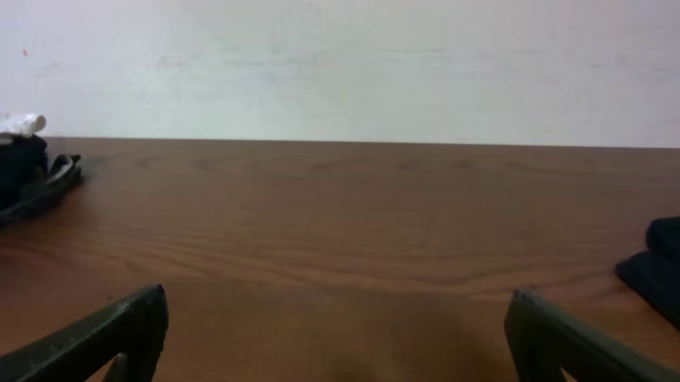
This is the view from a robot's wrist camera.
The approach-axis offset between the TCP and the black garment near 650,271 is 17.6 cm.
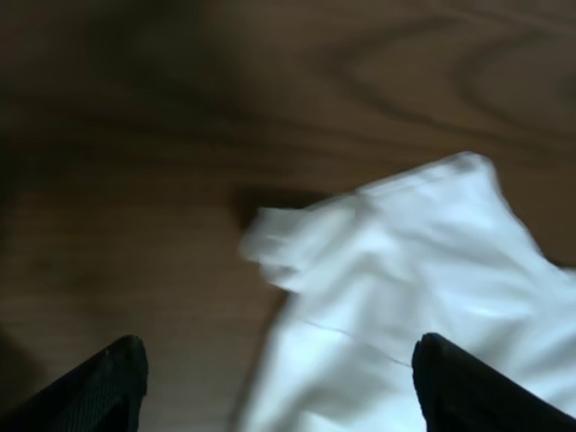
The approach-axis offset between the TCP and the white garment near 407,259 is 11.4 cm.
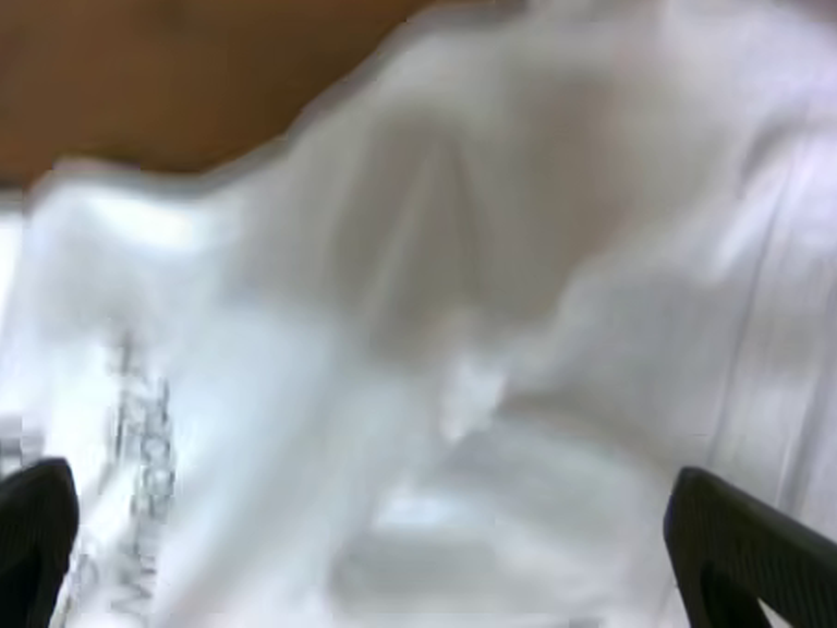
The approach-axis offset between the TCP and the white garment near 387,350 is 11.5 cm.
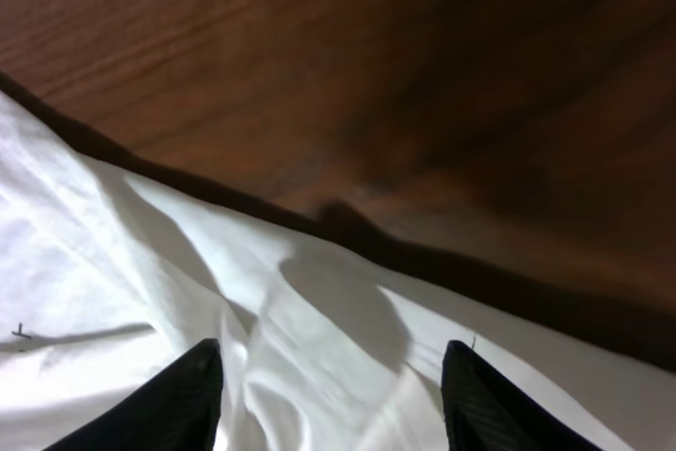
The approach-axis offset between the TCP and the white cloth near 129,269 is 8.7 cm.
